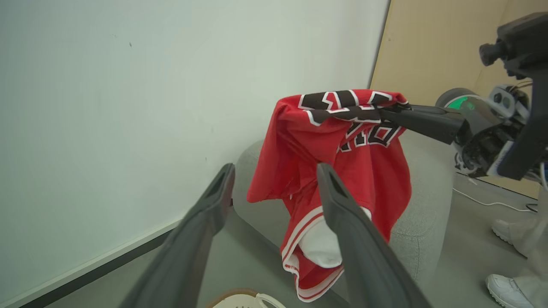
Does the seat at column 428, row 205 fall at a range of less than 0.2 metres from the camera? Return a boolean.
false
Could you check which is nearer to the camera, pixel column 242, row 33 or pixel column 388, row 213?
pixel column 388, row 213
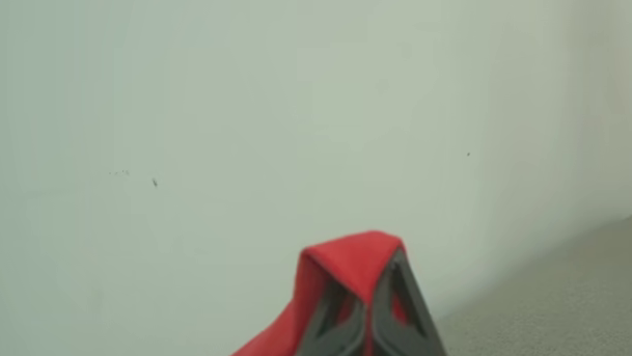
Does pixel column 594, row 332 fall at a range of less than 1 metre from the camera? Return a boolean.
true
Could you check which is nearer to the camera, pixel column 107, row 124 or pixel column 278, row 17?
pixel column 107, row 124
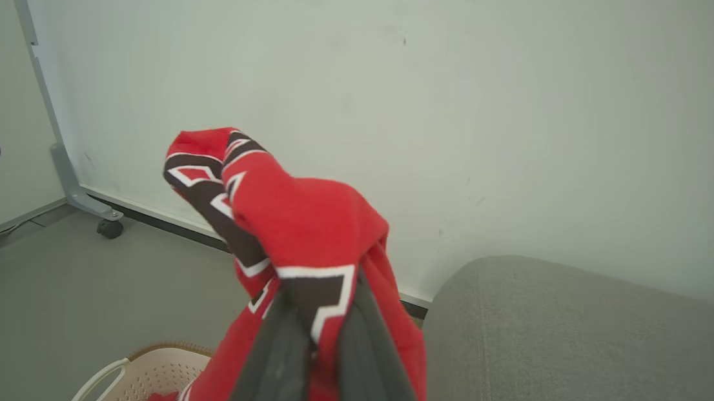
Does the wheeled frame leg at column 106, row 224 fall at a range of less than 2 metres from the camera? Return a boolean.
true
